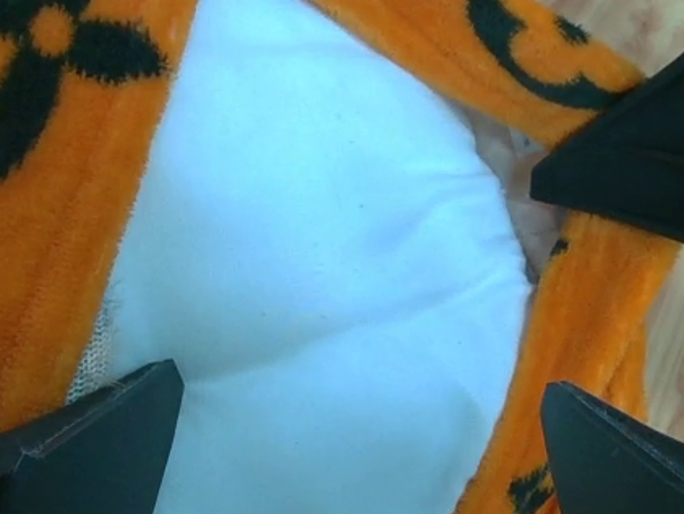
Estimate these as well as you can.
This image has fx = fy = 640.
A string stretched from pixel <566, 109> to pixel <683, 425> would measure 218 mm.
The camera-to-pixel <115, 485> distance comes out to 113 mm.
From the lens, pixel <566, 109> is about 212 mm away.
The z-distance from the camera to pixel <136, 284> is 149 mm.
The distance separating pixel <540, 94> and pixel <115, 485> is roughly 172 mm.
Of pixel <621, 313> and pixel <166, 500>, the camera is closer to pixel <166, 500>.
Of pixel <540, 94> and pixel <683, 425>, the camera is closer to pixel <540, 94>.
